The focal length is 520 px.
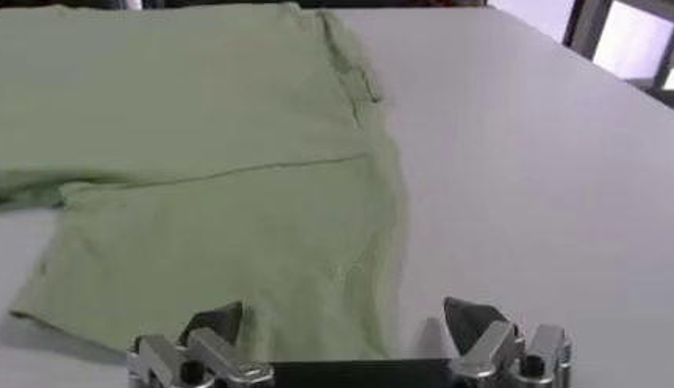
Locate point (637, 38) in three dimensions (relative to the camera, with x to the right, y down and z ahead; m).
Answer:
(1.270, -0.658, 2.202)

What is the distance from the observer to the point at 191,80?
0.429 m

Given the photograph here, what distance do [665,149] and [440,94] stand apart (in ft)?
0.562

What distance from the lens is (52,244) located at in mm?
255

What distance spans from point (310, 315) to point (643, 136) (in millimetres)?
307

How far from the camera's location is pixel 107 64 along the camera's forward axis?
44.6 cm

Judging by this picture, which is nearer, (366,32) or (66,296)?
(66,296)

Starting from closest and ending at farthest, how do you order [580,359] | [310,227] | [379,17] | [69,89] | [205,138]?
1. [580,359]
2. [310,227]
3. [205,138]
4. [69,89]
5. [379,17]

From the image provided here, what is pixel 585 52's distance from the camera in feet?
3.695

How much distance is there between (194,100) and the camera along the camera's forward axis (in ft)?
1.308

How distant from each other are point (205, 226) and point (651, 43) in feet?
8.235

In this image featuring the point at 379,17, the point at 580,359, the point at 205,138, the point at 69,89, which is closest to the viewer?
the point at 580,359

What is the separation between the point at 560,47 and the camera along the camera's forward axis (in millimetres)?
545

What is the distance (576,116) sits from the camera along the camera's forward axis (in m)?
0.413

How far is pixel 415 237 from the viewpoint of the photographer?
0.283 meters

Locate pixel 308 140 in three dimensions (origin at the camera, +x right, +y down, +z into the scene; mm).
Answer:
(-20, -37, 361)

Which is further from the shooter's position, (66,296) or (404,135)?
(404,135)

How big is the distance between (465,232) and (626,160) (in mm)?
155

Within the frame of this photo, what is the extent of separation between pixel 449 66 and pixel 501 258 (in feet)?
0.887

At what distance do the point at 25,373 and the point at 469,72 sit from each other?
1.357 ft

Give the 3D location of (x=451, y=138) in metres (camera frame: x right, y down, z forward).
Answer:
(0.082, -0.040, 0.376)

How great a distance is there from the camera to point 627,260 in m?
0.275
